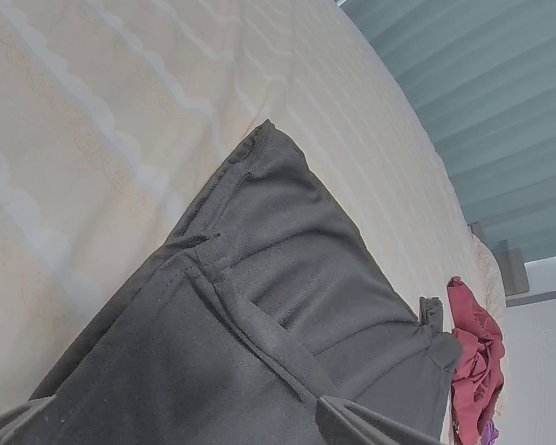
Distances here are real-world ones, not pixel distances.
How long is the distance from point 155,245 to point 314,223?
148mm

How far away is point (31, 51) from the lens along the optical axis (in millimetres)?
130

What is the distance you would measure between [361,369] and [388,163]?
0.407 m

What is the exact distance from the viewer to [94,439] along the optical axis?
84 millimetres

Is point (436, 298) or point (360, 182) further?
point (436, 298)

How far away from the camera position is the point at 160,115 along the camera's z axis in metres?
0.190

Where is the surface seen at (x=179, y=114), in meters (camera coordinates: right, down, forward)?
(-0.071, -0.086, 0.204)

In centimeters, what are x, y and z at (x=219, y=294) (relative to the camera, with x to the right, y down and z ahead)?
(-3.4, 4.3, 16.3)

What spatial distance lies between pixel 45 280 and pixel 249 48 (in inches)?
13.49

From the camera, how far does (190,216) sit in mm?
172

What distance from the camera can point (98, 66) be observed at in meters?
0.166

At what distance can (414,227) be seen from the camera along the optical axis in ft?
1.848

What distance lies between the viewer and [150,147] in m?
0.174

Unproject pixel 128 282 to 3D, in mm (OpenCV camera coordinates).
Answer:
(-77, 31, 130)

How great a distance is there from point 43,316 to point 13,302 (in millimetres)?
16

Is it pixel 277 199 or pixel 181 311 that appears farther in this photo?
pixel 277 199

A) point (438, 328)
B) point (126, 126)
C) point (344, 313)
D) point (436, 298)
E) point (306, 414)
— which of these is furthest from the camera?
point (436, 298)

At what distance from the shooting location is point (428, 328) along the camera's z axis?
442 mm

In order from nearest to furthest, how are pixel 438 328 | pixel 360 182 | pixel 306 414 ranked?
pixel 306 414
pixel 360 182
pixel 438 328

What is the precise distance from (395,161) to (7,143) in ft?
2.102

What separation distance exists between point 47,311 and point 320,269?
214 millimetres

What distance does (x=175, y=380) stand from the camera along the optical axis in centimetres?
12.4
